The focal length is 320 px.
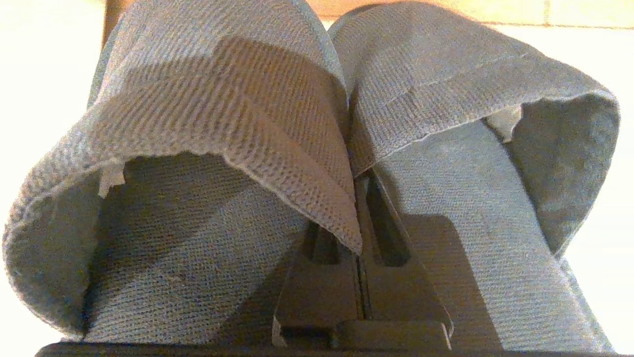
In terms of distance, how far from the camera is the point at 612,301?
0.209 m

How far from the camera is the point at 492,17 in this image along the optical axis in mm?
226

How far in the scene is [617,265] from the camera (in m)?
0.209
